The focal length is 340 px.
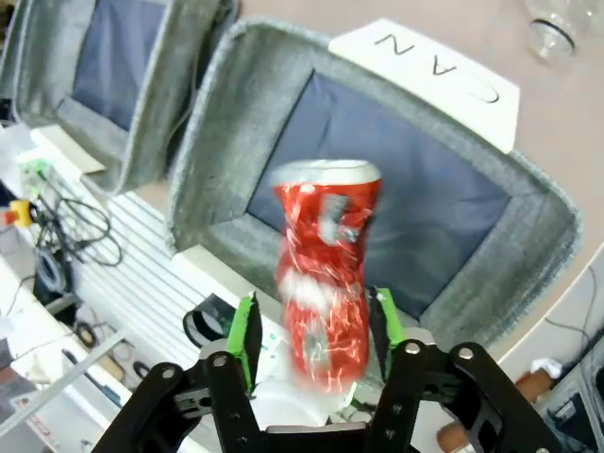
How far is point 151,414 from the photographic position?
8.2 centimetres

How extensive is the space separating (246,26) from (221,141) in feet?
0.323

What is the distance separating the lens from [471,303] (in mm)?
280

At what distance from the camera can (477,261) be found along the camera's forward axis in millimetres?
268

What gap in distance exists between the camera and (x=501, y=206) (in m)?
0.247

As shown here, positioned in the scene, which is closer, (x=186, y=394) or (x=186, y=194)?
(x=186, y=394)

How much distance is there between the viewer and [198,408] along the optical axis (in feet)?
0.324

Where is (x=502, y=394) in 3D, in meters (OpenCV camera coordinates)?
(0.057, 0.043, 0.076)

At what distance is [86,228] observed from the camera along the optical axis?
2.044 feet

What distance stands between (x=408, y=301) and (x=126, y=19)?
0.438 m

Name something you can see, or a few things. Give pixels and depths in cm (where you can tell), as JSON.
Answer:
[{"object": "red can", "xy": [323, 269]}, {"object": "basket", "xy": [212, 142], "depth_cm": 26.0}]

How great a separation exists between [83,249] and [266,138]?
22.92 inches

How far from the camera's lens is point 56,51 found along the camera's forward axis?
1.078 ft

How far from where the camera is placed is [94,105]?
0.369 m

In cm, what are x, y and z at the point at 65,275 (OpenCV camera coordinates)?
(-56.6, 9.4, 71.3)

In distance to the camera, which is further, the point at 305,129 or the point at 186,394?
the point at 305,129

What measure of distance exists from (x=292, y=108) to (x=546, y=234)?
233 mm

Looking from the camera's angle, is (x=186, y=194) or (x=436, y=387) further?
(x=186, y=194)
